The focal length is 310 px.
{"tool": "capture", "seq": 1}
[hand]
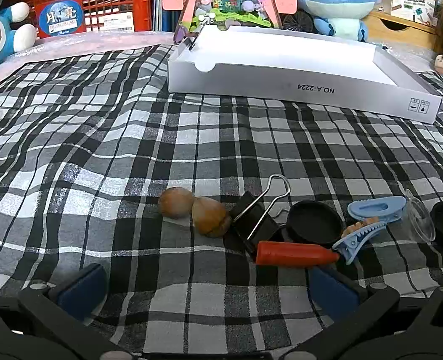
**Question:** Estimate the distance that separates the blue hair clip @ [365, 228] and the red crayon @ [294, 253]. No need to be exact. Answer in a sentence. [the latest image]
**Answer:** The Euclidean distance from the blue hair clip @ [365, 228] to the red crayon @ [294, 253] measures 5 cm.

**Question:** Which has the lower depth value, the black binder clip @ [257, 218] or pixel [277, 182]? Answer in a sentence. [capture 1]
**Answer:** In the comparison between the black binder clip @ [257, 218] and pixel [277, 182], the closer to the camera is the black binder clip @ [257, 218].

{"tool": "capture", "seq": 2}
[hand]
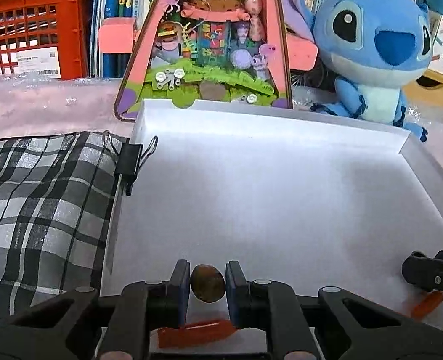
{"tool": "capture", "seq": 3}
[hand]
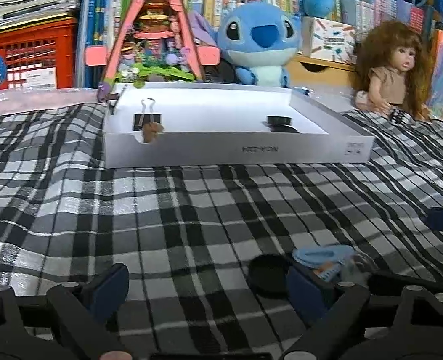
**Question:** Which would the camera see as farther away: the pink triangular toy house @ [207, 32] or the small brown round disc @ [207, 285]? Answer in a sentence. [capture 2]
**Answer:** Between the pink triangular toy house @ [207, 32] and the small brown round disc @ [207, 285], the object deeper in the scene is the pink triangular toy house.

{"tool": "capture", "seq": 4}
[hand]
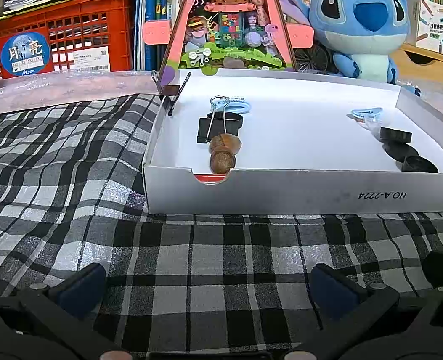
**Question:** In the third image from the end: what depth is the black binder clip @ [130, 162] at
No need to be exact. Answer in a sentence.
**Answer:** The distance from the camera to the black binder clip @ [130, 162] comes out to 20 cm.

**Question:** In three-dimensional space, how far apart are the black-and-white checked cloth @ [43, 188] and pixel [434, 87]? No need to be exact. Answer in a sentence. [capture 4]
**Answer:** From the black-and-white checked cloth @ [43, 188] to pixel [434, 87] it is 61 cm.

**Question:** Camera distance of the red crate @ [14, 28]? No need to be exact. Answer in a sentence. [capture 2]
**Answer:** The distance from the camera to the red crate @ [14, 28] comes out to 29 cm.

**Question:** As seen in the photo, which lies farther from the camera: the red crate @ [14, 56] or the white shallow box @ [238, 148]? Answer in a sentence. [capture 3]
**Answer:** Checking the red crate @ [14, 56] against the white shallow box @ [238, 148], the farther from the camera turns out to be the red crate.

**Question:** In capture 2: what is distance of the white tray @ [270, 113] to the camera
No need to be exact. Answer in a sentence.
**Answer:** Looking through the camera, the white tray @ [270, 113] is about 29 cm away.

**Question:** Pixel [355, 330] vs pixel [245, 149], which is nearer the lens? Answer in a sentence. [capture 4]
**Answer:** The nearer to the camera, of pixel [355, 330] and pixel [245, 149], is pixel [355, 330].

